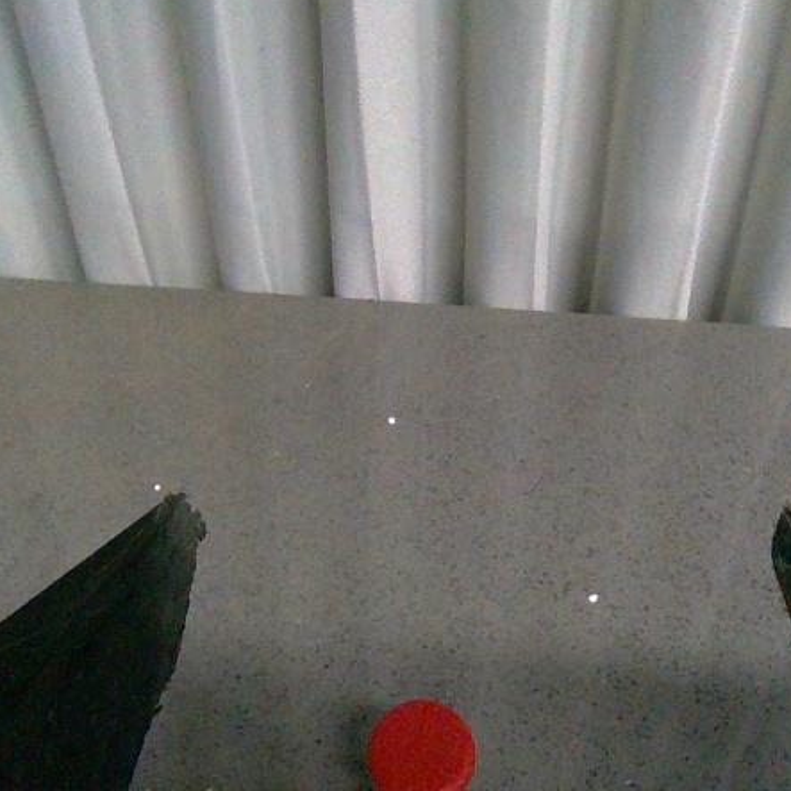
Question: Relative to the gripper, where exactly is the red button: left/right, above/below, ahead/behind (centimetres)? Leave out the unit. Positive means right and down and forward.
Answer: (-0.6, +16.6, +7.0)

